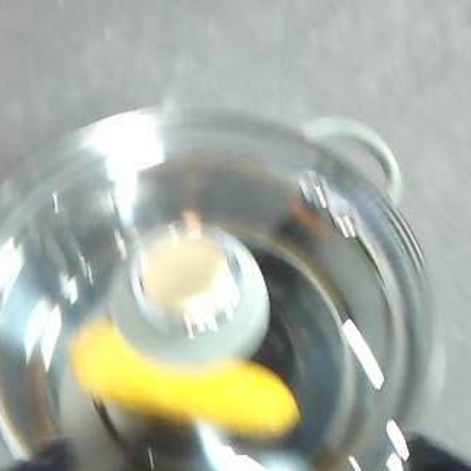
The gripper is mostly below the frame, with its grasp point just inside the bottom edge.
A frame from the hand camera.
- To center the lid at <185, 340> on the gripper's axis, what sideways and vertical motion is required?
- Go 23 mm left and 34 mm down.
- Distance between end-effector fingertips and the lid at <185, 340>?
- Around 154 mm, I'd say.
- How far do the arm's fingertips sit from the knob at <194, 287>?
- The gap is 150 mm.
